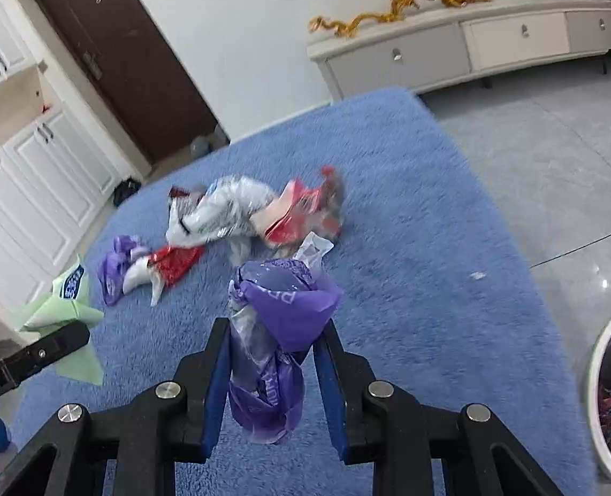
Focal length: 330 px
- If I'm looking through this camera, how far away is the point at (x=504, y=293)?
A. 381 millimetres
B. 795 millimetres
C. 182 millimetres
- C
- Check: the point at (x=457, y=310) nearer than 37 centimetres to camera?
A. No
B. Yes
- B
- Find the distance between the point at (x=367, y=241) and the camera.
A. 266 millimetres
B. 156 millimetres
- A
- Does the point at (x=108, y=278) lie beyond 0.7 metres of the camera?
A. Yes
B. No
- B
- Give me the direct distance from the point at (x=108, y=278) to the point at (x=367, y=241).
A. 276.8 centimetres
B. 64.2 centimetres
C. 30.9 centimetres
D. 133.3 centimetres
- C
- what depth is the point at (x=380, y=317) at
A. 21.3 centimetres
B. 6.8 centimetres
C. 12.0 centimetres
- A
